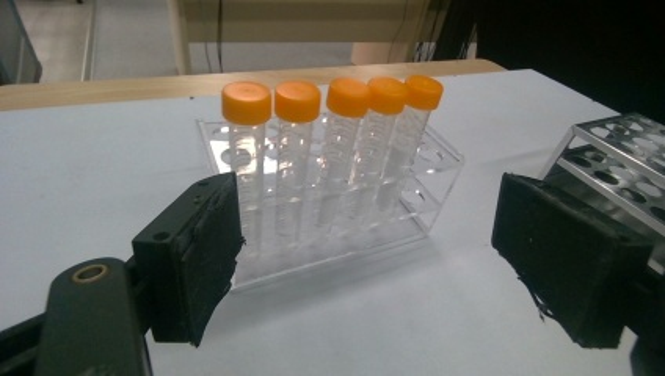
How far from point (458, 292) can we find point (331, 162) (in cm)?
13.0

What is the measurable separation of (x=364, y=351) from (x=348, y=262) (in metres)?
0.06

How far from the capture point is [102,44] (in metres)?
2.14

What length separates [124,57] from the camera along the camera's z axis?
2.04 metres

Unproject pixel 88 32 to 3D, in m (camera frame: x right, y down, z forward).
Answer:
(-1.640, -1.053, 2.273)

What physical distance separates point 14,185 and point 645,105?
1334mm

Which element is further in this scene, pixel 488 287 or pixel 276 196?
pixel 488 287

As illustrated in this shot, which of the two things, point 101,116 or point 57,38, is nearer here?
point 101,116

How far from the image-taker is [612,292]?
2.57 inches

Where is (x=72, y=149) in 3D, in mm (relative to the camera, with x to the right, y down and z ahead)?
(-216, -32, 281)

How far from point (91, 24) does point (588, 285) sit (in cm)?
312.1

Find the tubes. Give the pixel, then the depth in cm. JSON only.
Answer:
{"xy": [330, 157], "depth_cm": 18.0}

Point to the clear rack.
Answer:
(408, 212)

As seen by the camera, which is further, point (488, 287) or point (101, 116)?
point (101, 116)

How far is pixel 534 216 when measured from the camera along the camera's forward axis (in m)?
0.08

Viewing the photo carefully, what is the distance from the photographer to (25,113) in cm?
30.9

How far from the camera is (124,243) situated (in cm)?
22.0

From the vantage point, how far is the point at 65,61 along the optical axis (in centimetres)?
189.2

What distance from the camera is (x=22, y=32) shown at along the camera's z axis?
1.48 metres
